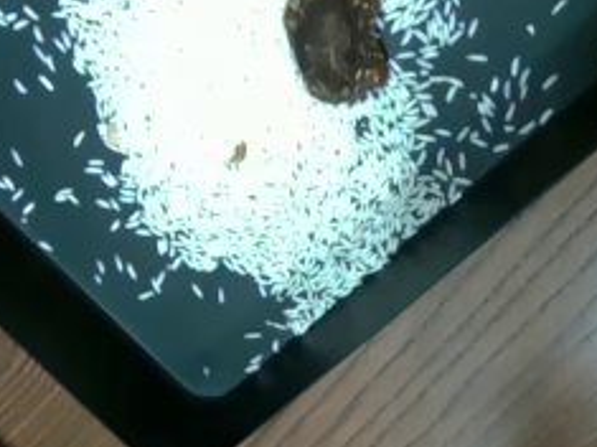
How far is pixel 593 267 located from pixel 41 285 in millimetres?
214

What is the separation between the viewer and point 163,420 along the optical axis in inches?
13.02

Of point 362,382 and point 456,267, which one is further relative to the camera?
point 362,382

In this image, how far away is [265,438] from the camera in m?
0.347

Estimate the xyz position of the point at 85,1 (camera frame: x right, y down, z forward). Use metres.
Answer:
(-0.075, -0.078, 0.308)

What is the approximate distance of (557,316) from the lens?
0.312 meters

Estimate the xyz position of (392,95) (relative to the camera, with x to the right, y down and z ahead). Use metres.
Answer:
(0.034, -0.045, 0.297)

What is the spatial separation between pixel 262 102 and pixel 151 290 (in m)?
0.089

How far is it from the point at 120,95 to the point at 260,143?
0.178 feet

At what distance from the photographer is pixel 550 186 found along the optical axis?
27.2 cm

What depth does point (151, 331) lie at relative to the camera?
1.113ft

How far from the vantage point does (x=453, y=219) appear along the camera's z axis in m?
0.302

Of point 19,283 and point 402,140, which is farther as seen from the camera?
point 19,283

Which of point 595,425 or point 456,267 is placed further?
point 595,425

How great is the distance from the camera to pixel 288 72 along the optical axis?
301 millimetres

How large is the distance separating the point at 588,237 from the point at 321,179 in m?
0.102

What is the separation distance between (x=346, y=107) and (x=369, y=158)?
2.0cm

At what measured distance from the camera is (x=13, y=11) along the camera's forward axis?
31.4 cm

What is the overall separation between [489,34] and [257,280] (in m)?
0.125

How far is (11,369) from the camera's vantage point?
0.358 metres

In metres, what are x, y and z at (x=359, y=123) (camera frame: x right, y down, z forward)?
(0.023, -0.036, 0.302)
